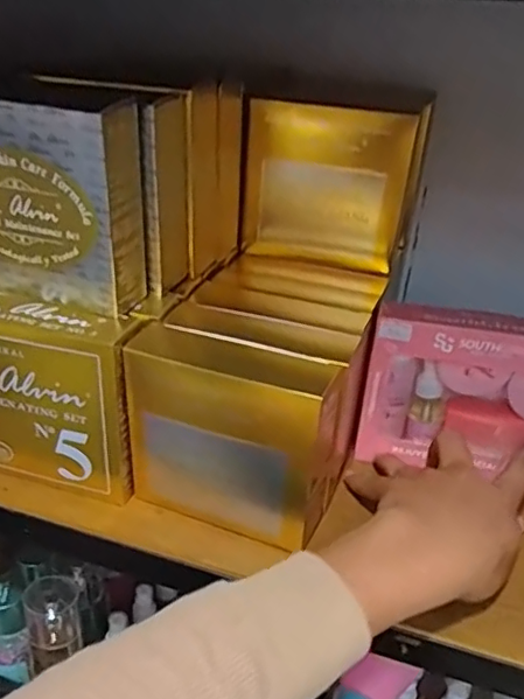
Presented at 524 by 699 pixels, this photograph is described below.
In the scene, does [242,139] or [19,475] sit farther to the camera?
[242,139]

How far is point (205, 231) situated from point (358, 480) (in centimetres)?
20.4

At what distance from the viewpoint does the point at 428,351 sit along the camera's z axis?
46.0cm

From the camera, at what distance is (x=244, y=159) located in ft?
1.706

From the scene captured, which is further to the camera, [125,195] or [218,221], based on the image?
[218,221]

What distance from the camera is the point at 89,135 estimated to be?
35.8cm

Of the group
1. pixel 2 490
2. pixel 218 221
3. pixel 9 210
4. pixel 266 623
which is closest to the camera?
pixel 266 623

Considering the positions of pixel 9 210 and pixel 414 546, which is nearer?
pixel 414 546

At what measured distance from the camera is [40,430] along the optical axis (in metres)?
0.416

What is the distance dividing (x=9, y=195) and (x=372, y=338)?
0.249 metres

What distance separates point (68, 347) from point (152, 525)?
128 mm

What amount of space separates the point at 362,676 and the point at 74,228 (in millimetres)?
389

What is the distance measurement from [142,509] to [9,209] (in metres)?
0.205

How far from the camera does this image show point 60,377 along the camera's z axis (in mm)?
392

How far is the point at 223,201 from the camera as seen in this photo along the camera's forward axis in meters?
0.495

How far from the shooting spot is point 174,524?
42.2 centimetres

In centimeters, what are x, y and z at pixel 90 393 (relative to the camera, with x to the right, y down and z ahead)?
(-10.4, 2.7, 39.6)

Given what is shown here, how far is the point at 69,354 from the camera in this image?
386 millimetres

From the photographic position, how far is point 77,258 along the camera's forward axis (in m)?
0.394

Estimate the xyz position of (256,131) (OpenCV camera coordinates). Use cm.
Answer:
(-0.6, -16.2, 52.1)

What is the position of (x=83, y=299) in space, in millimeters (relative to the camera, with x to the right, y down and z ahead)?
(-110, -30, 409)

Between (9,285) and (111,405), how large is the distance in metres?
0.107

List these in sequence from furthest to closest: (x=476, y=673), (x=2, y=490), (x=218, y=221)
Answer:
1. (x=218, y=221)
2. (x=2, y=490)
3. (x=476, y=673)
